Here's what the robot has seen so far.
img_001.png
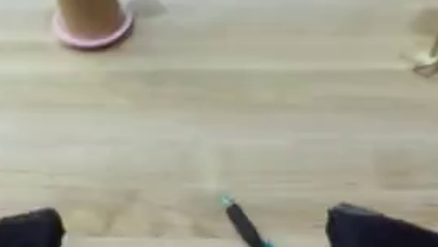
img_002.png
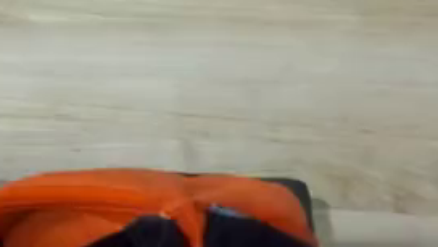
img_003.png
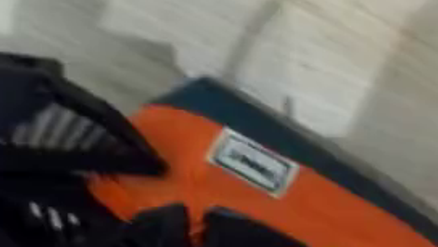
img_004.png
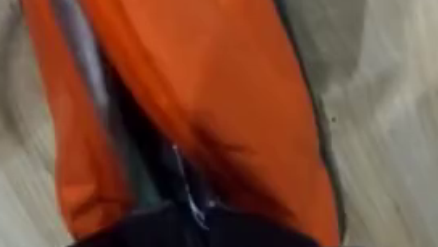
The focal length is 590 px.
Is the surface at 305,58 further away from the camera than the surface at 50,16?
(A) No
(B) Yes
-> B
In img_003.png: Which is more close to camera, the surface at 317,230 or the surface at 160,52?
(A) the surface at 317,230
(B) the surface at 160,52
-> A
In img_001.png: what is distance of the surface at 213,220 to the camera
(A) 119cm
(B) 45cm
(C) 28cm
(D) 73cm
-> B
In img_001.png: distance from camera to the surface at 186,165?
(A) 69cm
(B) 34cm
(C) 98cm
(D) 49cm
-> D
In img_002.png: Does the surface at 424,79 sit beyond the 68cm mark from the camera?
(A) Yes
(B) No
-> B
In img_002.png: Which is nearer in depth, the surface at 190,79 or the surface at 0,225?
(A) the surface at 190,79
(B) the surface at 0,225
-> B
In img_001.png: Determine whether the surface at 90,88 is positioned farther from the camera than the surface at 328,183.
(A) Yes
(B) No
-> A
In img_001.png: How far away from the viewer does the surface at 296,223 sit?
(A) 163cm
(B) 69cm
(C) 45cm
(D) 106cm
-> C
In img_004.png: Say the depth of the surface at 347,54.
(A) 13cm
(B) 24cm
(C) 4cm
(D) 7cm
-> B
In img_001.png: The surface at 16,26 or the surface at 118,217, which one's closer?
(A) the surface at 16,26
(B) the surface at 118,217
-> B
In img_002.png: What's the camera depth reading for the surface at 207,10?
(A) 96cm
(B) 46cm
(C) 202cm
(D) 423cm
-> B
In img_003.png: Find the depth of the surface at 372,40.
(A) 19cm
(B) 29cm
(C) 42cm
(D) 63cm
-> B
